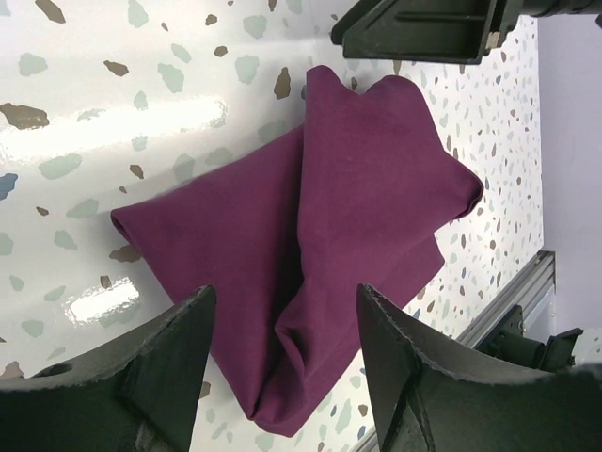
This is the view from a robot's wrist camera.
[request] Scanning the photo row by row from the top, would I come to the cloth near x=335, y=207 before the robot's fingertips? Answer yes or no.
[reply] Yes.
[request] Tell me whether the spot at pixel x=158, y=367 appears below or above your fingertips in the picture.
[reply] In the picture, the spot at pixel x=158, y=367 is below the fingertips.
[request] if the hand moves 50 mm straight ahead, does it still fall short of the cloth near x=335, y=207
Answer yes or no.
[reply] yes
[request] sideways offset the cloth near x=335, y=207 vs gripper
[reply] Around 2.7 cm to the right.
